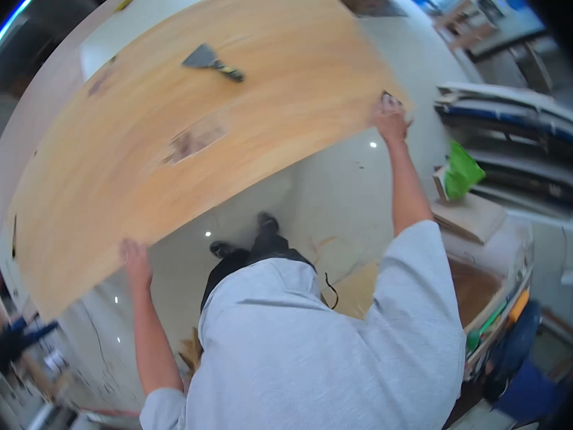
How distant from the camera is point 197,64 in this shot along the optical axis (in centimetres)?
46.7

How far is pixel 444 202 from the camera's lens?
1172 mm

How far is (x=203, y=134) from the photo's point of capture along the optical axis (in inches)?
19.79

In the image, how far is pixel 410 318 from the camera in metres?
0.20

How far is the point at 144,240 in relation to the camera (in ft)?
1.65

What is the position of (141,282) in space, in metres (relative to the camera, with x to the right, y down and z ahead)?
(-0.339, 0.157, 0.416)

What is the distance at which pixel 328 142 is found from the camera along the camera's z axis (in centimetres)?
52.4

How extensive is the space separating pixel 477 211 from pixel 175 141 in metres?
1.55

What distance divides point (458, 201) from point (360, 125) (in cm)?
107.9

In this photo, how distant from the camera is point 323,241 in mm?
1399

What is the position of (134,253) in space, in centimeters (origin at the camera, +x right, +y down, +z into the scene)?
(-41.5, 10.1, 48.9)

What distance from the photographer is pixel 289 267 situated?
0.51 meters

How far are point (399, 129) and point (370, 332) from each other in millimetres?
458

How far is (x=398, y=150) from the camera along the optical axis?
431 millimetres

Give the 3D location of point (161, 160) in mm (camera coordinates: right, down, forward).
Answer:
(-331, -151, 506)

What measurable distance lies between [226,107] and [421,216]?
0.50 m
